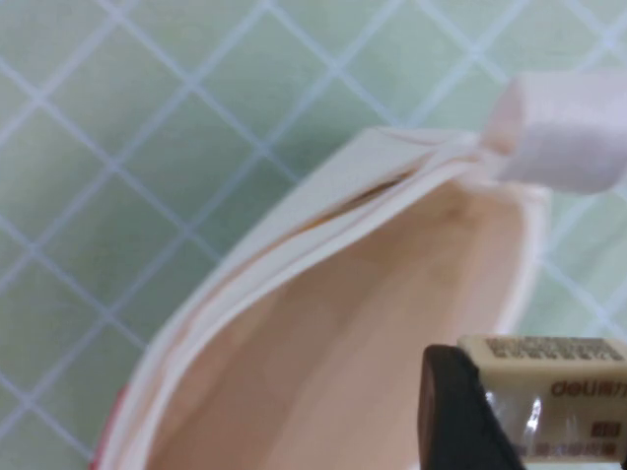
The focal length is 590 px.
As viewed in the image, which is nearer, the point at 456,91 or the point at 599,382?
the point at 599,382

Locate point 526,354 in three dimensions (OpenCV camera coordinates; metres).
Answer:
(0.040, 0.022, 0.112)

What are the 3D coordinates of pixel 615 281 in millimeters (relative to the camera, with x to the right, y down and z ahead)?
(143, 22, 285)

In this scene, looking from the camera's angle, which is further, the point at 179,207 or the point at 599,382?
the point at 179,207

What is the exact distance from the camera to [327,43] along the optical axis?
0.270 metres

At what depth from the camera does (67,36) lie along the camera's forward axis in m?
0.264

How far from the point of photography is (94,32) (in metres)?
0.265

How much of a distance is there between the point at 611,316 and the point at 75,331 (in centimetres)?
24.5

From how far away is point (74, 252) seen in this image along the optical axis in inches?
10.13

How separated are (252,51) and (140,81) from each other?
0.051 metres

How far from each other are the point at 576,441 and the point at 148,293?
19.3cm

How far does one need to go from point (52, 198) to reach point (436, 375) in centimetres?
21.1

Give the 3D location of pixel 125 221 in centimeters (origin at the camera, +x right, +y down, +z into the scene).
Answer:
(-8.3, -0.6, 26.3)

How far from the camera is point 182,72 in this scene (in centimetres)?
26.9

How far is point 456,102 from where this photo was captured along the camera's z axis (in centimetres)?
27.5

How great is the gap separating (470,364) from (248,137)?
18.5 cm

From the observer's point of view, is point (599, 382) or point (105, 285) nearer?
point (599, 382)

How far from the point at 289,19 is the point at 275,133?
0.170 feet

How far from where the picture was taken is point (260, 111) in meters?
0.267

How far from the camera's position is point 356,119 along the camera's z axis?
0.270 meters

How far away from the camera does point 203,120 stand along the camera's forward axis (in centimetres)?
26.7
